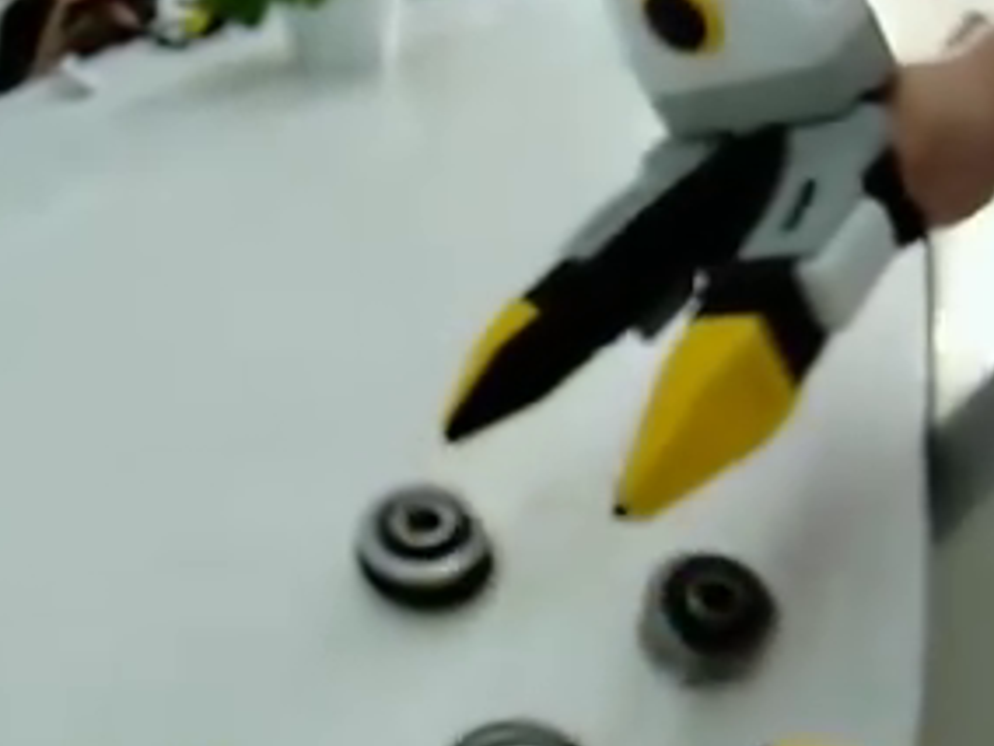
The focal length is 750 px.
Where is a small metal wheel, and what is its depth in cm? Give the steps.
Pixel: (425, 544)
Opposite edges: (358, 548), (488, 548)
Size in the image = 488 - 358 = 130 px
Physical size: about 4.0 cm
Distance from the camera = focal length * physical size / size in the image = 750 * 4.0 / 130 = 23.1 cm
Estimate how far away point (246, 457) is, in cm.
28.6
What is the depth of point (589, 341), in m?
0.22
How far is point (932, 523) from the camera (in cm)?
28.7
